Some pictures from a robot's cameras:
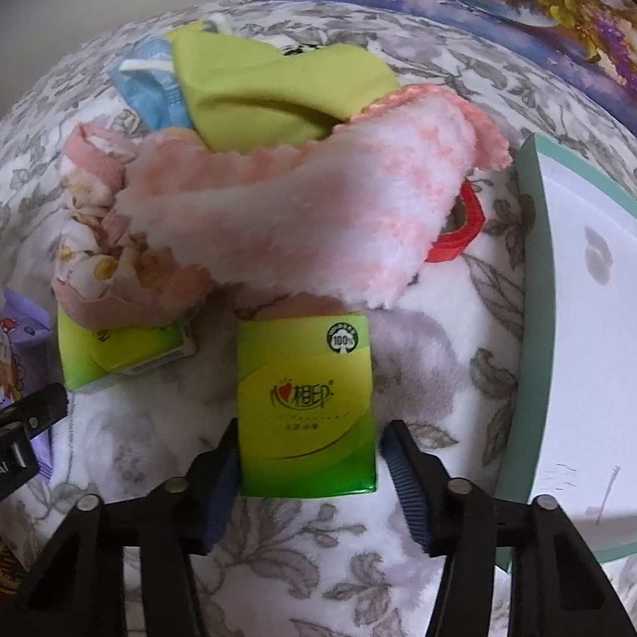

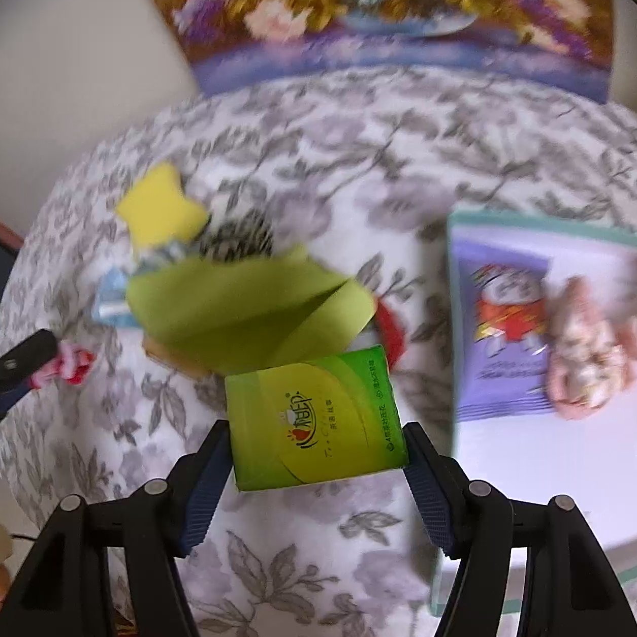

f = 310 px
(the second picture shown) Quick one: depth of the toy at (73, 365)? Roughly 6 inches
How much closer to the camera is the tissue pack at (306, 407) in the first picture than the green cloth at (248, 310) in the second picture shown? 3 inches
